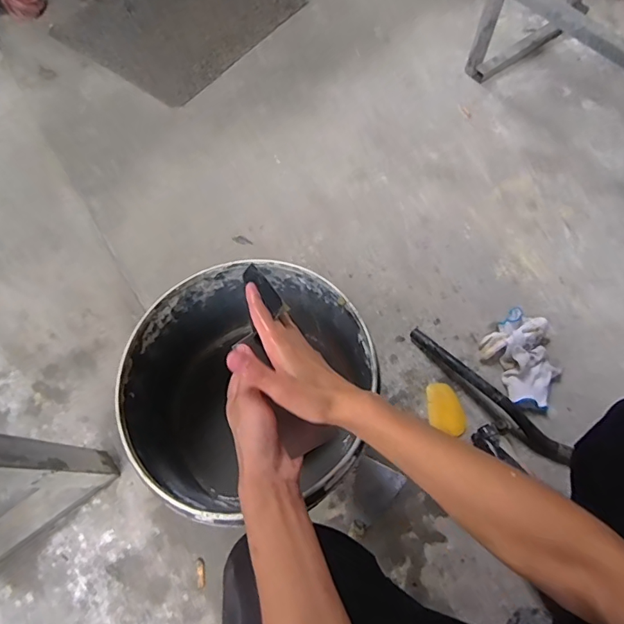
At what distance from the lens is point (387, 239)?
1.016 metres

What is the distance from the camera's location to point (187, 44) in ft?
4.046

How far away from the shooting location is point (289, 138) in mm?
1130

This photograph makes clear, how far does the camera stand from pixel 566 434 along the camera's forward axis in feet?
2.813

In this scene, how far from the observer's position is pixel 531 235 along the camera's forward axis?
1006 millimetres

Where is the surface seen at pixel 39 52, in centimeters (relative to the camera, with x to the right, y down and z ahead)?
(-72.5, -69.1, 122.4)

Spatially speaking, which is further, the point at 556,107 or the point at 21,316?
the point at 556,107

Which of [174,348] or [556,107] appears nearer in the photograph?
[174,348]

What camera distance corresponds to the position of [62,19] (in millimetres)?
1301

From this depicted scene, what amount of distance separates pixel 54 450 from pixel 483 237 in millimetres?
900

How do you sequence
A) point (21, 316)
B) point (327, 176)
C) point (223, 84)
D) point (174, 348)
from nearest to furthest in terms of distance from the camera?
1. point (174, 348)
2. point (21, 316)
3. point (327, 176)
4. point (223, 84)

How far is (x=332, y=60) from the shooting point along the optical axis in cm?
124.3

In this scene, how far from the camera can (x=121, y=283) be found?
97.3 cm

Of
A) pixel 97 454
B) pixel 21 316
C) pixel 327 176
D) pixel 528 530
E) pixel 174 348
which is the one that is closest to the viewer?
pixel 528 530

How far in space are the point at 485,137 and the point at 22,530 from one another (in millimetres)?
1254

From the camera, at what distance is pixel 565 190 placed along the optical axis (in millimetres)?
1053

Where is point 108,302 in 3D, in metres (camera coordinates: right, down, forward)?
(-0.425, -0.019, 0.962)

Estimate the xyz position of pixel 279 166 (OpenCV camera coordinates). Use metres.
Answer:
(-0.077, -0.348, 1.099)

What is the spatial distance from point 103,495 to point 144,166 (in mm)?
726

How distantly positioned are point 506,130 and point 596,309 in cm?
48.9

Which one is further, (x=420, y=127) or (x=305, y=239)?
(x=420, y=127)

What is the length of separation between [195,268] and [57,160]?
1.461 feet

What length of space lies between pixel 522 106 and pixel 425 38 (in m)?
0.336
